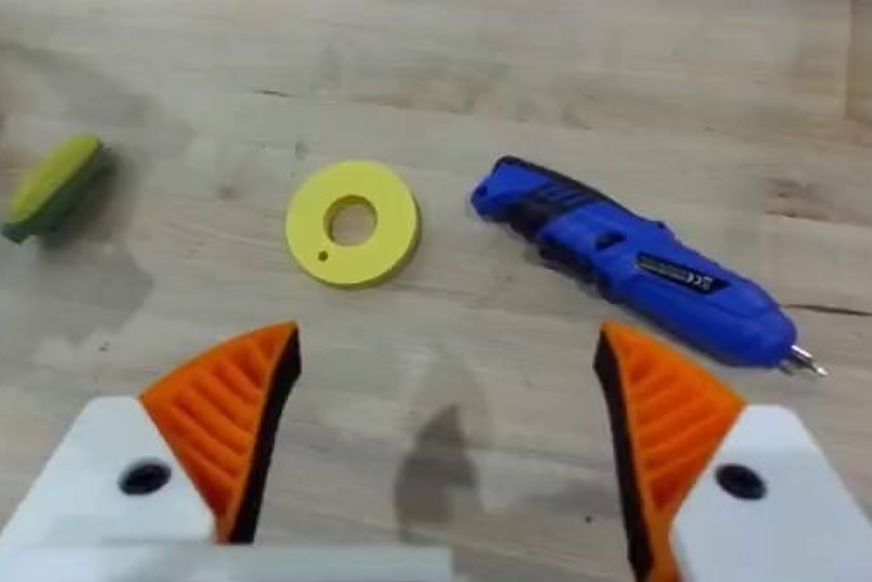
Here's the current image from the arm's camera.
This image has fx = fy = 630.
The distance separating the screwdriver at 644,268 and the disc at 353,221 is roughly 7.7 in.
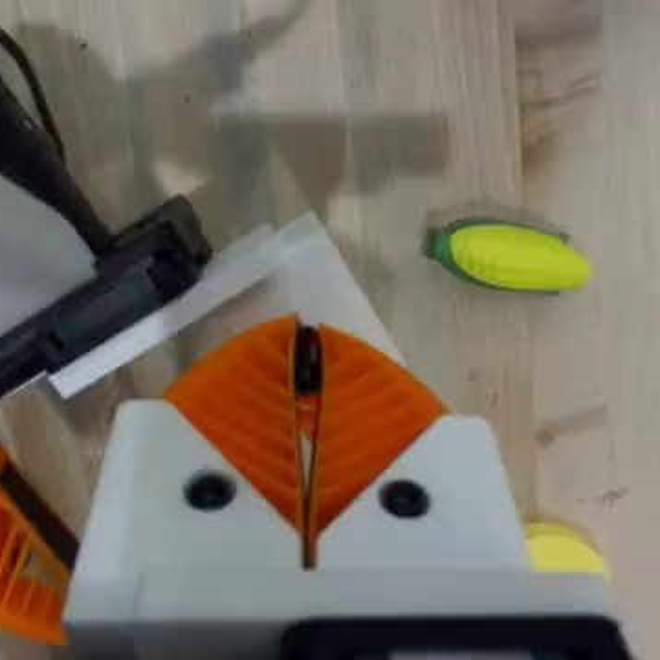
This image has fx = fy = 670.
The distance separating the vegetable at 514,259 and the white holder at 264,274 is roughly 8.3 in.
